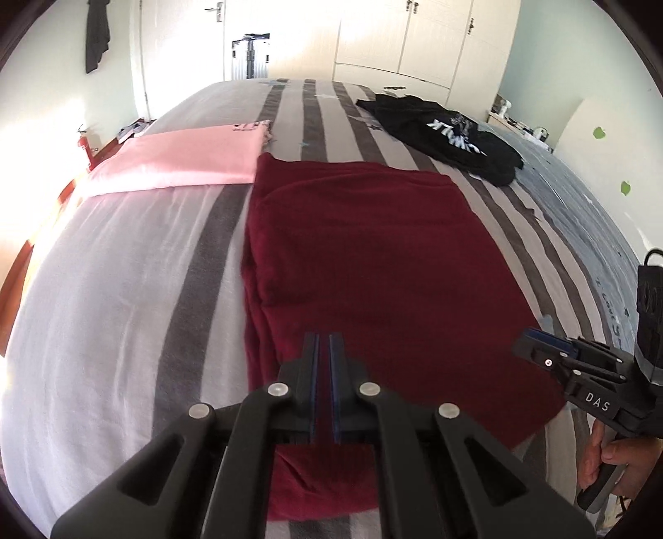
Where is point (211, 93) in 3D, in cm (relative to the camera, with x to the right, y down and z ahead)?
(-36.3, -56.7, 60.5)

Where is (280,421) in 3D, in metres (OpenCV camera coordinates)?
(-0.014, 0.045, 0.066)

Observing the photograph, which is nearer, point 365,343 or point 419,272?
point 365,343

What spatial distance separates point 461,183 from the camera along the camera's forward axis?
384 mm

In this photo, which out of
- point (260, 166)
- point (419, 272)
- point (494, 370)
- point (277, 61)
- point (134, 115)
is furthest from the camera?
point (134, 115)

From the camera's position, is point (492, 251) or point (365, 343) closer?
point (365, 343)

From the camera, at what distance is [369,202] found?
27.9 centimetres

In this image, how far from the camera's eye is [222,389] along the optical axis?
0.509 feet

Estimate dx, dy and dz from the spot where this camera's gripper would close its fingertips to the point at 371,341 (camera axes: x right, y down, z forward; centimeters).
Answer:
(3.3, 1.6, 4.5)

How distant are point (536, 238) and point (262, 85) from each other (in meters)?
0.877

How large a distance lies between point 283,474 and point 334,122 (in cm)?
56.8

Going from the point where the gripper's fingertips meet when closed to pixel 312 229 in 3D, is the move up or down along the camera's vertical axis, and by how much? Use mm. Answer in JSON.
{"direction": "up", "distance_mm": 74}

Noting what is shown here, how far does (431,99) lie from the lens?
4.259 ft

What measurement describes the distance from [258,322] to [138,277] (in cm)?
14.0

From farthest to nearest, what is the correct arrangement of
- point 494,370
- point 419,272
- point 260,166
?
1. point 260,166
2. point 419,272
3. point 494,370

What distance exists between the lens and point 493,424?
14.1 centimetres

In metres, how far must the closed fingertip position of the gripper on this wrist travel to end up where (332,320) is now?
0.051

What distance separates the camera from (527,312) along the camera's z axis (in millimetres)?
214

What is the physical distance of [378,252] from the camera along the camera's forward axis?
23.2cm

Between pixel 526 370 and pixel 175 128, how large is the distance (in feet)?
2.313

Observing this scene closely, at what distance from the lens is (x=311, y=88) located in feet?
2.180

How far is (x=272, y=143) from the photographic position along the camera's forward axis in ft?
1.258

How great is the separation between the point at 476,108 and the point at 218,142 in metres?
1.849

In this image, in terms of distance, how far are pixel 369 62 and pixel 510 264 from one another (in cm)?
150.1

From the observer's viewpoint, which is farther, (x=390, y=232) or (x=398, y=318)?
(x=390, y=232)

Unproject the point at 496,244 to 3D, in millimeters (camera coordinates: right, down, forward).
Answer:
(218, -34, 271)

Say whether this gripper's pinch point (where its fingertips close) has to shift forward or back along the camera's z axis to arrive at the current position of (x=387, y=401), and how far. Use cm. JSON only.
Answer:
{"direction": "back", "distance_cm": 6.1}
